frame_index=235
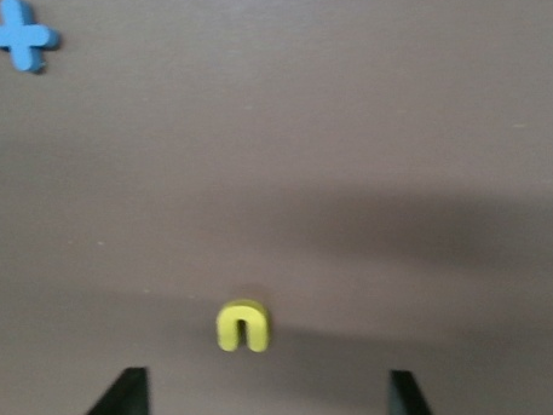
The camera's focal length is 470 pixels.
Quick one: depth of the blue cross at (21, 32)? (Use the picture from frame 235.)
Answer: Somewhere near 20.8 centimetres.
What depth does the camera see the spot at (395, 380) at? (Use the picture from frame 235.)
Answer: About 13.8 centimetres from the camera.
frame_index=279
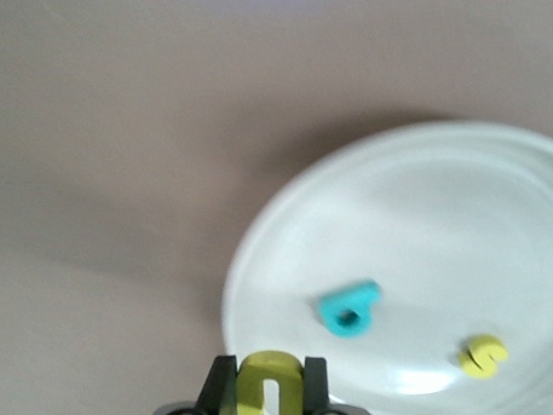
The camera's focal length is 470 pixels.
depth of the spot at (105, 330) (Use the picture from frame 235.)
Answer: Its depth is about 24.3 centimetres.
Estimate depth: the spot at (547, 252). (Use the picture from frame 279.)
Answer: I'd say 21.9 centimetres.
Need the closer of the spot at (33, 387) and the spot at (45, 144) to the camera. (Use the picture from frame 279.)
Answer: The spot at (45, 144).
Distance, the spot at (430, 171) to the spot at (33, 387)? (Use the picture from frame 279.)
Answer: The distance is about 25.6 centimetres.
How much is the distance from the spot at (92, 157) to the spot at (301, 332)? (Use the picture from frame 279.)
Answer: Looks like 13.5 centimetres.
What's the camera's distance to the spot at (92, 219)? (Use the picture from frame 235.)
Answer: Its depth is about 23.1 centimetres.
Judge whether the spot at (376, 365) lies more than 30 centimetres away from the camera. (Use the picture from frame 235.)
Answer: no
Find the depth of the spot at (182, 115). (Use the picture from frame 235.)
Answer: I'd estimate 21.5 centimetres.
